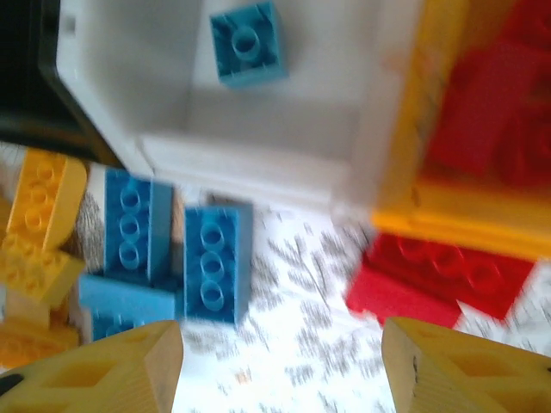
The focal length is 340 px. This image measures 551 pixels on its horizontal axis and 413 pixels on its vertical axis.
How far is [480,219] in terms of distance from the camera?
0.125 m

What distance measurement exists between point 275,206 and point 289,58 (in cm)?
7.9

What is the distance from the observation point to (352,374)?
189mm

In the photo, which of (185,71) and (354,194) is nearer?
(354,194)

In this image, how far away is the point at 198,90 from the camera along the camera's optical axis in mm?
191

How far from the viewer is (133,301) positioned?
184mm

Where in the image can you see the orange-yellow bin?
[430,95]

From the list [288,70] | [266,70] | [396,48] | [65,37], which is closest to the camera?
[396,48]

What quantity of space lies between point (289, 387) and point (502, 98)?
18.4 cm

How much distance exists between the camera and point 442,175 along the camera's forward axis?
0.430ft

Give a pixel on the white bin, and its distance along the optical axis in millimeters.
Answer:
[155,77], 165 millimeters

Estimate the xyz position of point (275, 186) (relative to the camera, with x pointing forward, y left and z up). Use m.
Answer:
(0.145, 0.001, 0.009)

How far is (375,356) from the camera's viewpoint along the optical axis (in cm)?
18.5

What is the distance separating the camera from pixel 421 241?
14.9cm

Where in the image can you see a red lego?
(448, 275)

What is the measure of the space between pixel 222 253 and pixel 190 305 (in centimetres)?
3.6

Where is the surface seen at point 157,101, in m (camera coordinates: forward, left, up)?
(0.169, 0.061, 0.053)

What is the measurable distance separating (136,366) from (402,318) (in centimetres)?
6.5

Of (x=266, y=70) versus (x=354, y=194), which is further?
(x=266, y=70)

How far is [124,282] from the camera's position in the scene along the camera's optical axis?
0.612 ft
